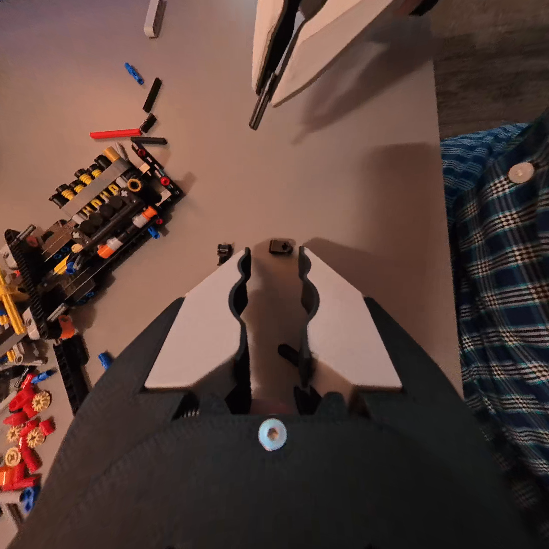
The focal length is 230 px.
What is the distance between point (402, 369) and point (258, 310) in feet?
0.331

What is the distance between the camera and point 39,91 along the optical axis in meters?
0.221

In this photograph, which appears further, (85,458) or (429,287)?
(429,287)

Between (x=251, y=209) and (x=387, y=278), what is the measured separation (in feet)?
0.340

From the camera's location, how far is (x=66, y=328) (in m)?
0.158

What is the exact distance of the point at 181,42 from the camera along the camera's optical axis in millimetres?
203

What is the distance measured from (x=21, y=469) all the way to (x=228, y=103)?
305 mm

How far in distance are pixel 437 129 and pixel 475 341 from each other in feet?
0.471

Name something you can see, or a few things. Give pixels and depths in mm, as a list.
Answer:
- small black connector (281, 246): 155 mm
- half-built model (97, 214): 146 mm
- grey tabletop (341, 193): 159 mm
- thin black axle (261, 105): 110 mm

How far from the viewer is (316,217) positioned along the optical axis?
0.159m

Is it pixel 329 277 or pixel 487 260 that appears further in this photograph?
pixel 487 260

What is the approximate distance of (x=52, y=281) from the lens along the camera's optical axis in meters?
0.176

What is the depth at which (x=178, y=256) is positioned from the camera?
0.560 feet

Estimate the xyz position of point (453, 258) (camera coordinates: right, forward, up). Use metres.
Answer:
(0.127, 0.163, 0.012)

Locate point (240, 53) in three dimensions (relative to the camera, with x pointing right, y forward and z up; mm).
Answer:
(-28, 192, 184)

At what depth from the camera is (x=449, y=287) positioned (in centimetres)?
13.9

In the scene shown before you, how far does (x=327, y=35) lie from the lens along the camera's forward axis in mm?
90

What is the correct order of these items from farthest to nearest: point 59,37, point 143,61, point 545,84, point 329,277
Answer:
1. point 545,84
2. point 59,37
3. point 143,61
4. point 329,277
